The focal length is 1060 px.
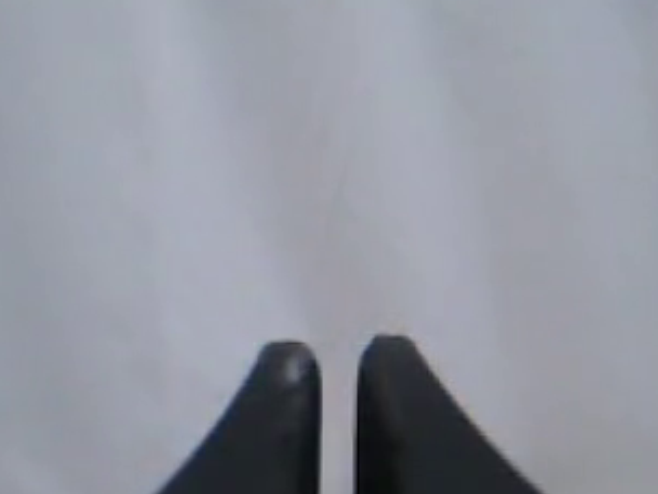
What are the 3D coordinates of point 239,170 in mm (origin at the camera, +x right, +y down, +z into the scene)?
(-59, -50, 692)

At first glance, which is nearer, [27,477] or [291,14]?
[291,14]

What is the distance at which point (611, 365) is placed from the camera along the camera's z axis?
0.689 metres

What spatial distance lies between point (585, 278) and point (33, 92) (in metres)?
0.378

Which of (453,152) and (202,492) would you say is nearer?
(202,492)

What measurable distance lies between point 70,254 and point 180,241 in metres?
0.075

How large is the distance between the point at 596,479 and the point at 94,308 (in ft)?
1.128

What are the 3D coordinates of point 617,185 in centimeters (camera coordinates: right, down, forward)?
(18.1, -3.9, 67.3)

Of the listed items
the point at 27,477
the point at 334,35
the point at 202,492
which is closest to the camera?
the point at 202,492

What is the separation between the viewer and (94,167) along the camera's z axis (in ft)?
2.298

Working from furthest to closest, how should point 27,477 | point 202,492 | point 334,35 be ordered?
point 27,477 > point 334,35 > point 202,492

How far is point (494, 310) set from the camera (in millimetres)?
690

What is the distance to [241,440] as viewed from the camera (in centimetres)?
9.2

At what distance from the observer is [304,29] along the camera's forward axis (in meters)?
0.676

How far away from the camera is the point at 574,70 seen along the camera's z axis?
2.183 feet

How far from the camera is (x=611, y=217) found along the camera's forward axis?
26.60 inches

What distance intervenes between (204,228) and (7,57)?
0.173m

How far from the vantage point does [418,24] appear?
66.9cm

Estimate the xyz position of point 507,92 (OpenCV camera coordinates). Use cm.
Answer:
(11.3, -9.8, 67.1)

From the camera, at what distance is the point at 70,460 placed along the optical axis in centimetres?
72.7

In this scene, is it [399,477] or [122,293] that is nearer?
[399,477]

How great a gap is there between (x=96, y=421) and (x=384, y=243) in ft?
0.745

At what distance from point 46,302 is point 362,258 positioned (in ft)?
0.701
